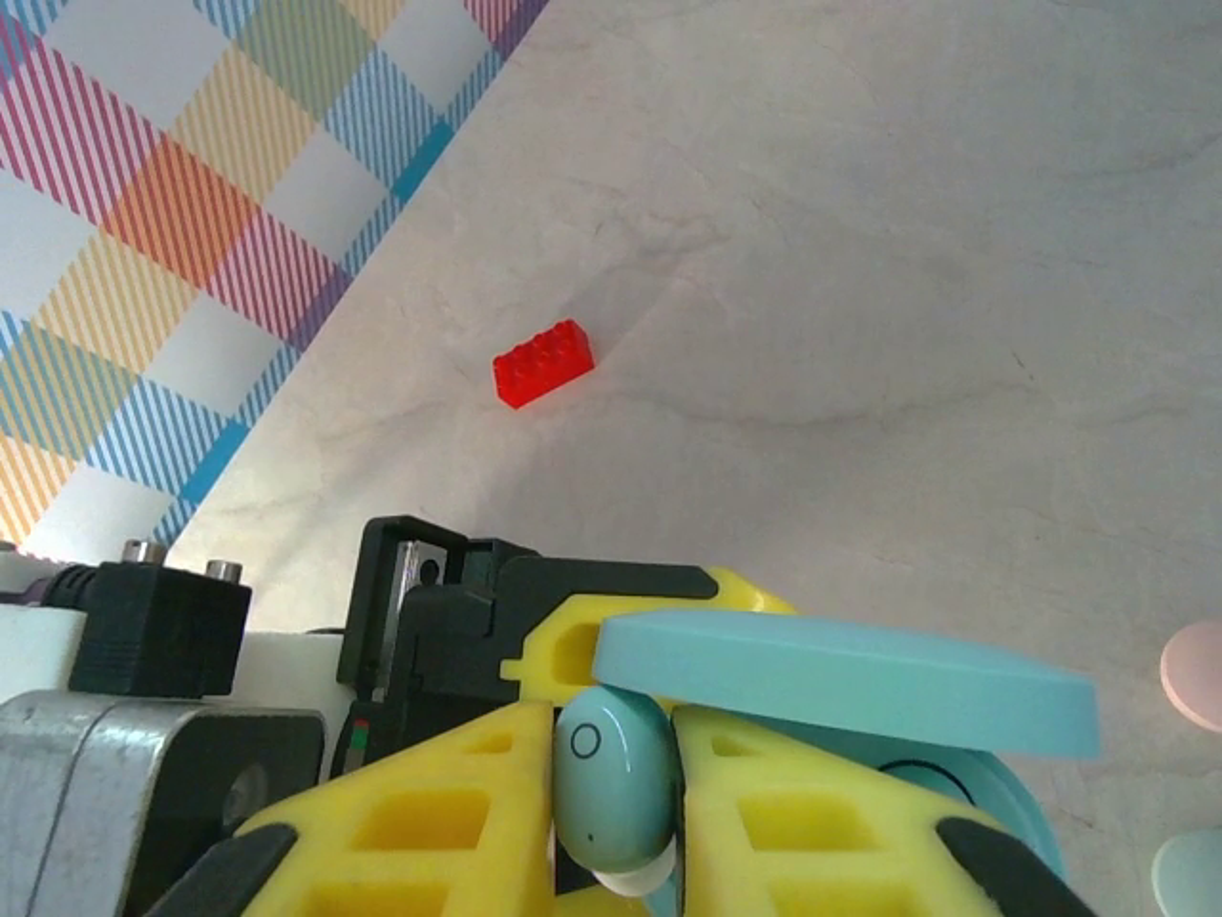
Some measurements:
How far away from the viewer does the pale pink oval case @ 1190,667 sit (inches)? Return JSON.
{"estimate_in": 10.4}
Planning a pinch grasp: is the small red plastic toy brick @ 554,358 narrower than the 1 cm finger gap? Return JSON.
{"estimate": false}
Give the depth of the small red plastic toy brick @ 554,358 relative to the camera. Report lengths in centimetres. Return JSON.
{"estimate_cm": 47.8}
